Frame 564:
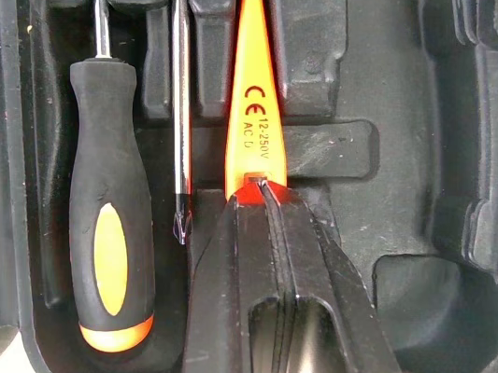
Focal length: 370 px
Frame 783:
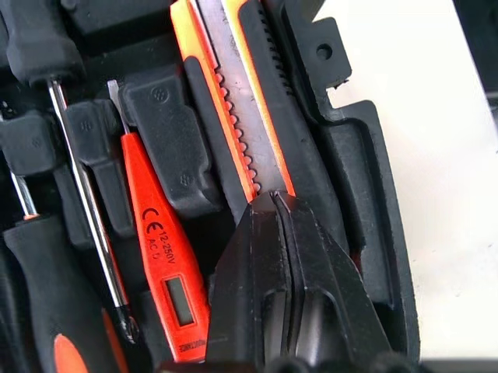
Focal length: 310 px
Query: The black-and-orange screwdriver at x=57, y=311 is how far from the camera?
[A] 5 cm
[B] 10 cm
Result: [B] 10 cm
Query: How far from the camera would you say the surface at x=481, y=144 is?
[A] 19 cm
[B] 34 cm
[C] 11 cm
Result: [C] 11 cm
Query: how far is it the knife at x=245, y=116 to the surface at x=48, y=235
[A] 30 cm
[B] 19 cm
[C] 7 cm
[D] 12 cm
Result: [C] 7 cm
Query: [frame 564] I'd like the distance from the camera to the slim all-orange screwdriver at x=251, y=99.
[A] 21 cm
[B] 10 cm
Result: [B] 10 cm
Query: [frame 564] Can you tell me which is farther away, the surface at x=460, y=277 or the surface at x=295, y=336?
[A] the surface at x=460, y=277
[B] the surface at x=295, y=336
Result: [A] the surface at x=460, y=277
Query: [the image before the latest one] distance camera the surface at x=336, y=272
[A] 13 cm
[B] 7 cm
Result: [B] 7 cm
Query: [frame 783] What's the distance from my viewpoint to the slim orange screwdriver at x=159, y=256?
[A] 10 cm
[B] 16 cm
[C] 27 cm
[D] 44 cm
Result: [A] 10 cm
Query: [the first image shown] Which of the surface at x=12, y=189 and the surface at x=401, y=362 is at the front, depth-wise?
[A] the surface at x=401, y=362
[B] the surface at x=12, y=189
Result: [B] the surface at x=12, y=189
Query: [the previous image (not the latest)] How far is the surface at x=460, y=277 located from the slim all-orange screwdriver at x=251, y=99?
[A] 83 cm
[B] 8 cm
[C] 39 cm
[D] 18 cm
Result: [B] 8 cm
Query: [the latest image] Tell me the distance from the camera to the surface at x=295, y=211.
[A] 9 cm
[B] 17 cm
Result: [A] 9 cm
